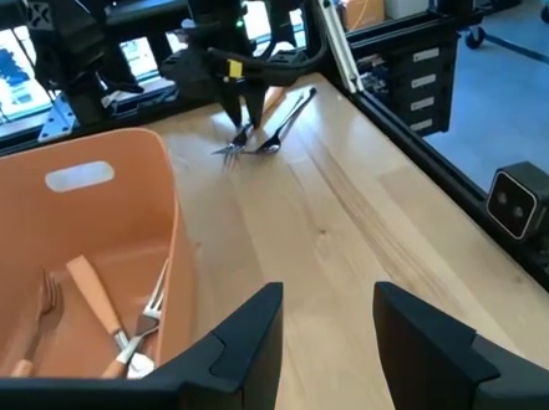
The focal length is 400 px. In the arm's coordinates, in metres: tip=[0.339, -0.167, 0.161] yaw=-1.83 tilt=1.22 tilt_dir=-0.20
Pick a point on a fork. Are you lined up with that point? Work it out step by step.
Fork: at (50, 303)
Where the gripper would land if lowered vertically: below the image
Gap right in the image ≈ -0.254 m
Gap up in the image ≈ 0.156 m
Image right, in the arm's axes = (cos(yaw), sin(yaw)) = (cos(-1.83), sin(-1.83)) = (-0.256, -0.967)
Image up, in the arm's axes = (-sin(yaw), cos(yaw)) = (0.967, -0.256)
Move = gap right × image right + gap up × image up = -0.254 × (-0.256, -0.967) + 0.156 × (0.967, -0.256) = (0.216, 0.206) m
New position = tip + move = (0.339, -0.167) + (0.216, 0.206) = (0.555, 0.039) m
Length of the move = √(0.216² + 0.206²) = 0.298 m
Lined up (within 0.02 m)? 0.298 ≥ 0.02, so no
